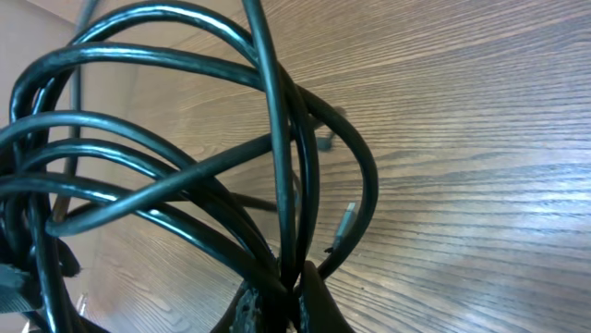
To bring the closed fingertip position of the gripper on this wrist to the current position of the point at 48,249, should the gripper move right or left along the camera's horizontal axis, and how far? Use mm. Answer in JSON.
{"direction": "left", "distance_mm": 74}

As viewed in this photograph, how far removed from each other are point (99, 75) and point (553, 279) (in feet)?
3.365

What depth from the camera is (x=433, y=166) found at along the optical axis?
267 millimetres

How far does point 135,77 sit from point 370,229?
0.877 meters

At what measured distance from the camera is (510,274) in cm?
21.6

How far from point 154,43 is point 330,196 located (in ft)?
2.211

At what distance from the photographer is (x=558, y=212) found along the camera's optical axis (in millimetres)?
205

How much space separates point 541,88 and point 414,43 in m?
0.121

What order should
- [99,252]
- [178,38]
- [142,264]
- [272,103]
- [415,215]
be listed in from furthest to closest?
1. [99,252]
2. [178,38]
3. [142,264]
4. [415,215]
5. [272,103]

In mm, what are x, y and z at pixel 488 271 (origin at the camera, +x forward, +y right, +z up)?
(226, 148, -81)

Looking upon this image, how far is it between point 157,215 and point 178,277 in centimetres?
51.4

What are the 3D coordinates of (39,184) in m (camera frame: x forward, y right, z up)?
(0.076, -0.065, -0.005)

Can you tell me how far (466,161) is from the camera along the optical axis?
25.0cm

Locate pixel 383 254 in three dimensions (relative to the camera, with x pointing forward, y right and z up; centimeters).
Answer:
(28.3, 8.5, -8.5)

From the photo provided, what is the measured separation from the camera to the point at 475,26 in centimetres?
26.5

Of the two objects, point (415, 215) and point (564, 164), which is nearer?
point (564, 164)

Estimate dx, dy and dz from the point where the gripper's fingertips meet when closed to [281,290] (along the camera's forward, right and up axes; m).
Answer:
(-0.022, -0.003, 0.004)

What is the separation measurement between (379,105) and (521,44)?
0.409 feet

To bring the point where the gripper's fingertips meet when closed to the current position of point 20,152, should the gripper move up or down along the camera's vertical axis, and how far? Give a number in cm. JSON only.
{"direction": "up", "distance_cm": 3.9}

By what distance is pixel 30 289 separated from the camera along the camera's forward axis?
0.306ft

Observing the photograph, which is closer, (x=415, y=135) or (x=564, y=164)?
(x=564, y=164)

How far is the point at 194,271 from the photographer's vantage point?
0.489 metres

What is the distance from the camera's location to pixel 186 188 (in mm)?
71

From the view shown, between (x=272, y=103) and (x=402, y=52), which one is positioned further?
(x=402, y=52)

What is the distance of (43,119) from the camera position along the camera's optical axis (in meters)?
0.081

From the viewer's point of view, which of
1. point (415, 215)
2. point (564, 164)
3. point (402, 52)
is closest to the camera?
point (564, 164)

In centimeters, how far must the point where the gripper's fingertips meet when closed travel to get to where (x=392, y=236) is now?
20.9
